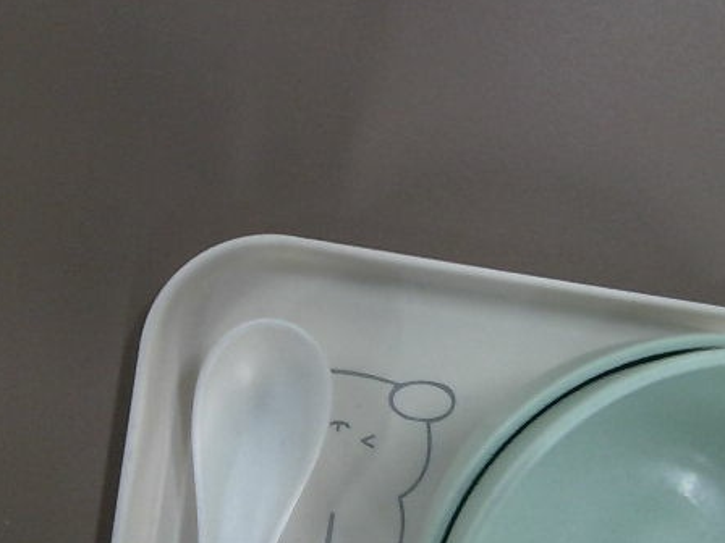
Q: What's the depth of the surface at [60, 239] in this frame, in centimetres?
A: 20.9
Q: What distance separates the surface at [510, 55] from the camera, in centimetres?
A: 21.7
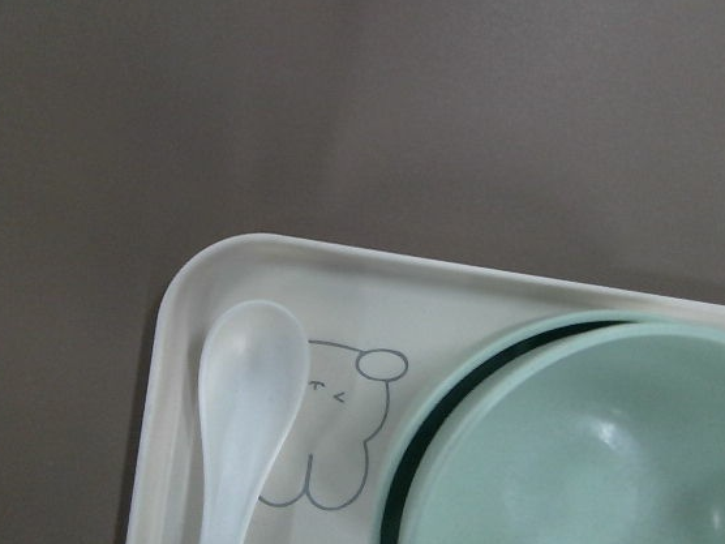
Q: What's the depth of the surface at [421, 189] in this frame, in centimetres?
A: 22.2
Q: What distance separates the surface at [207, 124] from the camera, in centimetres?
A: 21.1
